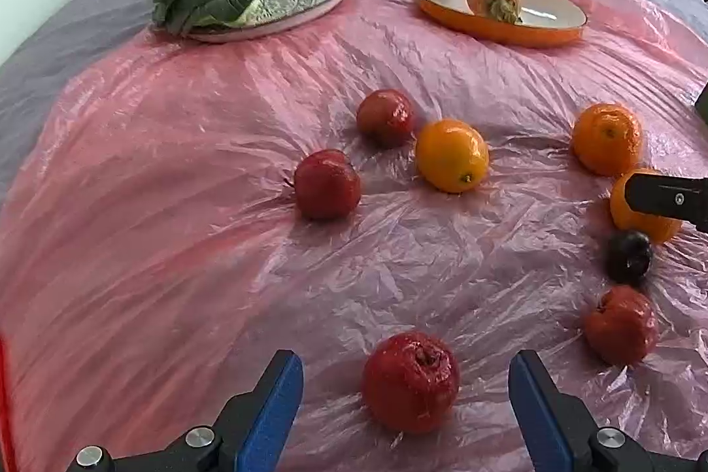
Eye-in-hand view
| the red apple at pixel (408, 389) width across (centimetres) | 3.1 |
| far object the pink plastic sheet at pixel (151, 265) vs the orange-rimmed dish at pixel (441, 2) | orange-rimmed dish |
| the red apple at pixel (408, 389) depth value (centimetres) | 12.2 |
